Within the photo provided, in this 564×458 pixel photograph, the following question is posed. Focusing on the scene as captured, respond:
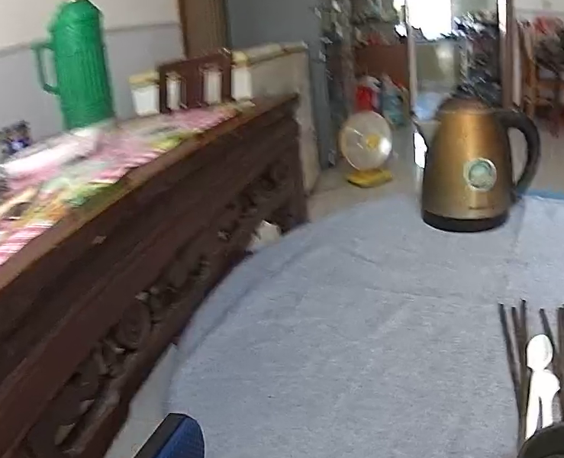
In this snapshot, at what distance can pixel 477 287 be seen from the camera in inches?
21.30

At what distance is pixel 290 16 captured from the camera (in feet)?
9.40

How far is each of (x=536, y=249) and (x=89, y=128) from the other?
0.78 meters

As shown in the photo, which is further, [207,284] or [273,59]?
[273,59]

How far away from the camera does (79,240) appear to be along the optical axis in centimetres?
45.1

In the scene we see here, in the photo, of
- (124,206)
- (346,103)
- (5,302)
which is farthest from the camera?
(346,103)

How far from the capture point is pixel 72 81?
935 mm

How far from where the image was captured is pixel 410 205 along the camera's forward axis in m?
0.81

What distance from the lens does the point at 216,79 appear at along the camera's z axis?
1.49 m

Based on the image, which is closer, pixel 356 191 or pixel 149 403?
pixel 149 403

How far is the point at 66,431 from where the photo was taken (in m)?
0.41

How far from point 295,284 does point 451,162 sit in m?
0.31

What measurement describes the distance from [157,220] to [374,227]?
1.142 feet

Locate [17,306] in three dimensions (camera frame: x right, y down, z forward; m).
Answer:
(-0.241, 0.059, 0.368)

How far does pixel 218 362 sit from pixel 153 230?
18.8cm

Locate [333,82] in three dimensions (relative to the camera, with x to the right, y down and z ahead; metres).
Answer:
(0.327, -1.038, 3.188)

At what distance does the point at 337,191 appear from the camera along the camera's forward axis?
2728 mm

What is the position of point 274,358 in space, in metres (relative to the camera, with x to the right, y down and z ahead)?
(-0.011, 0.137, 0.491)

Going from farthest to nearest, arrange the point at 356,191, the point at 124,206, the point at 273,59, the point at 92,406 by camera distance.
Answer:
the point at 356,191 → the point at 273,59 → the point at 124,206 → the point at 92,406

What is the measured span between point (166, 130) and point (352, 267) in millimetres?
383

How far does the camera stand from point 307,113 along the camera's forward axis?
8.967 feet

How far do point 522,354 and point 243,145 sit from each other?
1.905 feet
